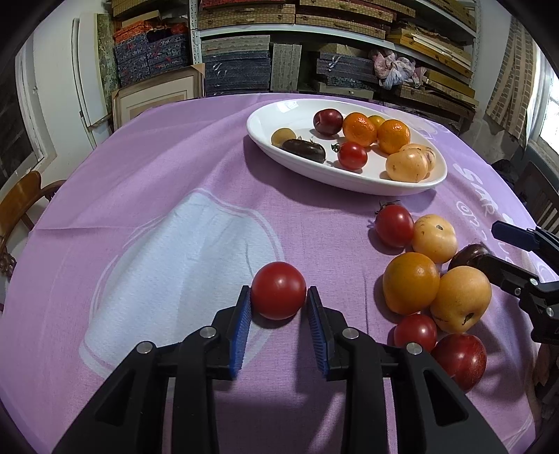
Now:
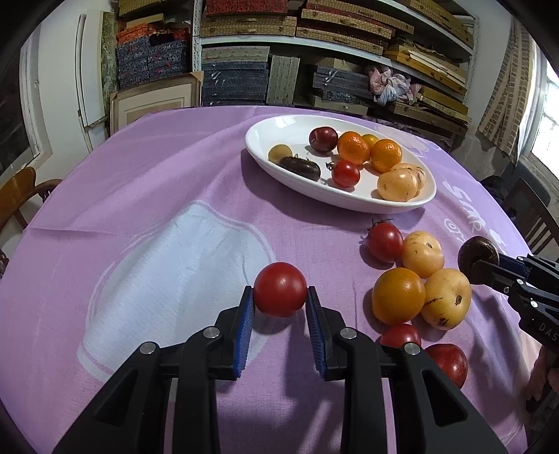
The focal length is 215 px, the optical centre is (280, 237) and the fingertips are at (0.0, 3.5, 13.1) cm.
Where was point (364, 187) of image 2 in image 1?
[372, 169]
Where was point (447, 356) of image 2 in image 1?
[466, 347]
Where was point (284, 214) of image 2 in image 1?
[289, 199]
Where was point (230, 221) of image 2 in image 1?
[233, 208]
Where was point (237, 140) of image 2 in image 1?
[240, 127]
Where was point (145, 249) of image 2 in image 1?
[146, 241]
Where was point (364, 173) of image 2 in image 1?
[372, 155]
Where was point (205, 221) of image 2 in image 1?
[207, 210]
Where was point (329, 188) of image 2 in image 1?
[335, 169]
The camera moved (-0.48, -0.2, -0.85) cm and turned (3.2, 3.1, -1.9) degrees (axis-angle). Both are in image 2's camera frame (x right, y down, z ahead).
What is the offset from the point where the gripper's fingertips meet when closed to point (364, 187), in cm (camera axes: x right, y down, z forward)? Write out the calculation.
In image 1: (372, 169)
Lens distortion: too large to triangulate
Estimated depth ≈ 23.6 cm
Right of the camera ≈ 9.9 cm
Down from the camera ≈ -6.0 cm
From the fingertips = (right, down, depth) - fingertips = (9.9, -6.0, 23.6) - (0.0, 3.5, 13.1) = (9.9, -9.5, 10.5) cm
Between the fingers? no
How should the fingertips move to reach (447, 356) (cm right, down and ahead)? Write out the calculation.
In image 1: (466, 347)
Lens distortion: too large to triangulate
Estimated depth ≈ 8.1 cm
Right of the camera ≈ 9.6 cm
Down from the camera ≈ 6.8 cm
From the fingertips = (right, down, depth) - fingertips = (9.6, 6.8, 8.1) - (0.0, 3.5, 13.1) = (9.6, 3.3, -5.0) cm
Between the fingers? no
